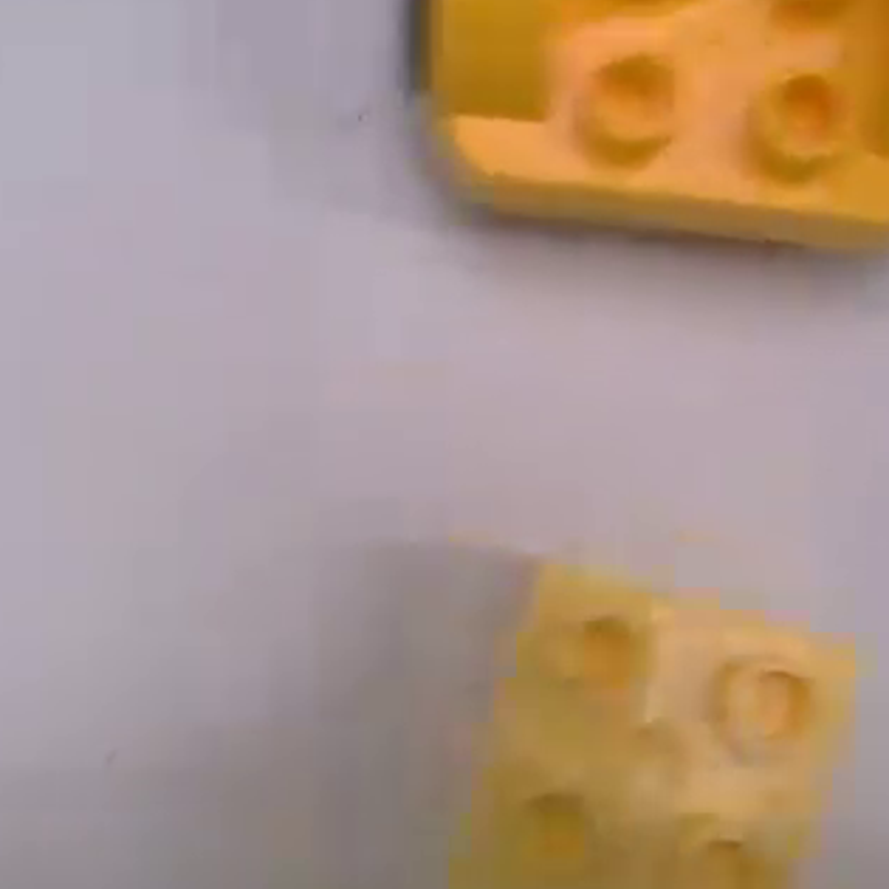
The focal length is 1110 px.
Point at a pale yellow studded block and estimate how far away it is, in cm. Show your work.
Pixel: (664, 740)
Opposite edges: (485, 763), (804, 859)
Size in the image = √((804 - 485)² + (859 - 763)²) = 333 px
True size ≈ 3.1 cm
Distance = focal length × true size / size in the image = 1110 × 3.1 / 333 = 10.3 cm
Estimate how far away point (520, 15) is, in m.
0.100
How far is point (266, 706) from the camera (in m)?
0.126
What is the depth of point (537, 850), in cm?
10.4
